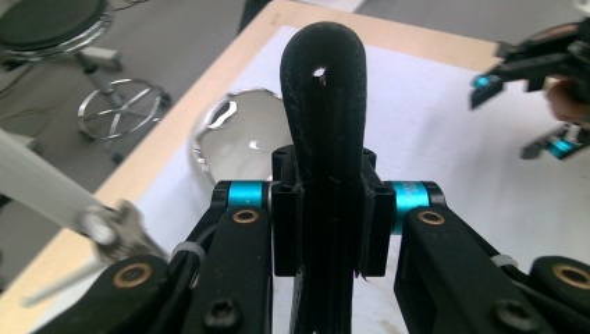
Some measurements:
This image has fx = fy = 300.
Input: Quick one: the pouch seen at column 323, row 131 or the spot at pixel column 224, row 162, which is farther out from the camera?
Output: the spot at pixel column 224, row 162
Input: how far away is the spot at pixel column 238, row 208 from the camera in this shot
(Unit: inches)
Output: about 3.1 inches
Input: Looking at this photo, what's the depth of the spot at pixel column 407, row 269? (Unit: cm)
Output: about 7.5 centimeters
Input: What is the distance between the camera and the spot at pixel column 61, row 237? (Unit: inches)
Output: about 14.8 inches
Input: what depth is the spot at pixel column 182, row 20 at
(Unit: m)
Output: about 1.703 meters
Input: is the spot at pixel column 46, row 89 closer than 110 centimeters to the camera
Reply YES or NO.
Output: NO
